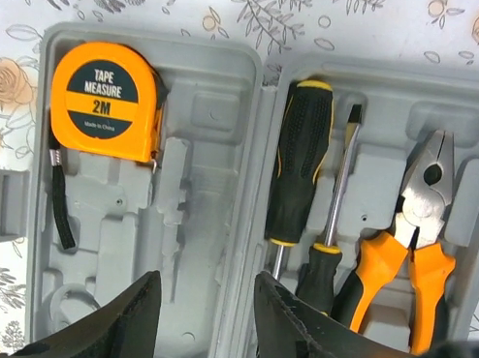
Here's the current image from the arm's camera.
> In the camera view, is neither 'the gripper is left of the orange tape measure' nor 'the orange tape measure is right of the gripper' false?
no
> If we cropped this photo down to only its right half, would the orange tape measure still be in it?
no
